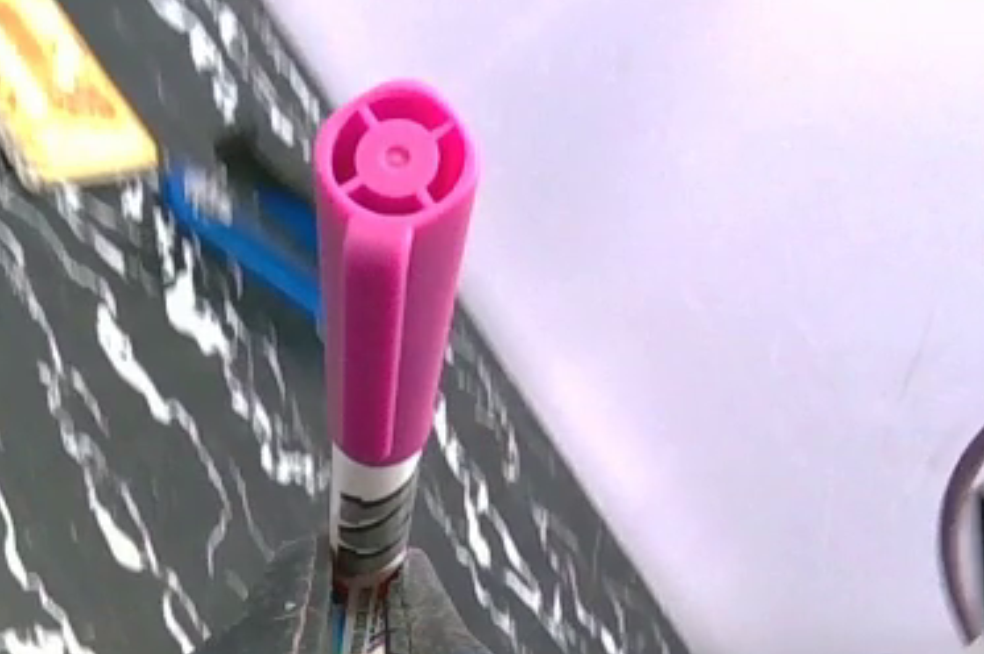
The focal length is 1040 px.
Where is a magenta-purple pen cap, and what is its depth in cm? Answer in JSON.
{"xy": [394, 156], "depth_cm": 8.4}
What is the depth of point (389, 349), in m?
0.100
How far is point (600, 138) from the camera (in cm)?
64.9
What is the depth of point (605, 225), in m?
0.662
